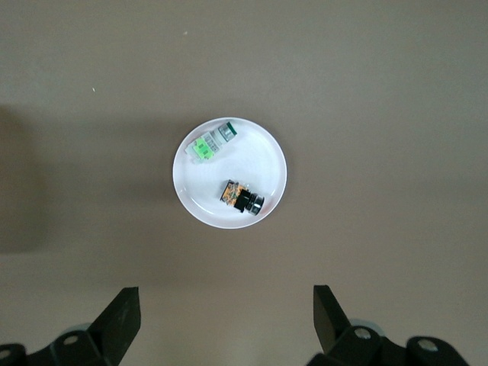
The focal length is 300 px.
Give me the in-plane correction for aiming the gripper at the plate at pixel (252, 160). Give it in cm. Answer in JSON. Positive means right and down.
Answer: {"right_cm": 2.4, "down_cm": -6.1}
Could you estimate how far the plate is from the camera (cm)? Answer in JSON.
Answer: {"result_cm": 48.8}
